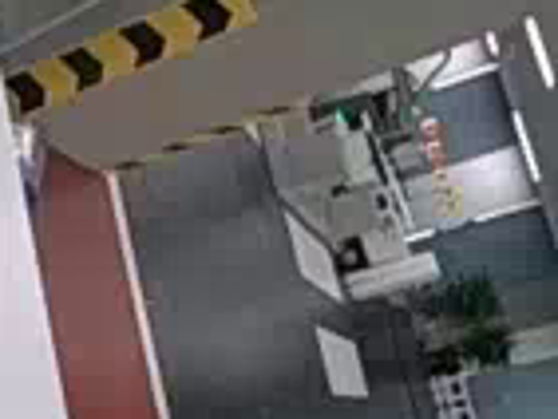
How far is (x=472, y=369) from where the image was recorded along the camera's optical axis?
48.716 feet

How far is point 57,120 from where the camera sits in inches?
103.12

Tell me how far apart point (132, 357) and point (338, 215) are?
5.878 metres

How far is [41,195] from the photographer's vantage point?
270.5 centimetres

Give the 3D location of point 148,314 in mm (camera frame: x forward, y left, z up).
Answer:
(3347, 511, -410)

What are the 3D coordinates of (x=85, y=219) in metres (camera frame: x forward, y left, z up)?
(3.008, 0.685, -0.031)

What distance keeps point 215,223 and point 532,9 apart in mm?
2316

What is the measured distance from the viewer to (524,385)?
14695 mm

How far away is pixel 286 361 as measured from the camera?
546.1cm

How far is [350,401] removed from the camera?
23.987 feet

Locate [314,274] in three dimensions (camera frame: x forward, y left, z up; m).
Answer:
(7.539, -0.274, -0.564)

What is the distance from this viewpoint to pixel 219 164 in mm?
5350

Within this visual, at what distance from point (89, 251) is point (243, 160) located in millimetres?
3244

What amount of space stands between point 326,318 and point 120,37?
17.307ft

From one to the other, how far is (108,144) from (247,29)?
0.720m

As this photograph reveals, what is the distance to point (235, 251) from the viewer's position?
5.029 meters

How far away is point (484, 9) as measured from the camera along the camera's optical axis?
2.771 meters

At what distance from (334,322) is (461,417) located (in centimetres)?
770.2
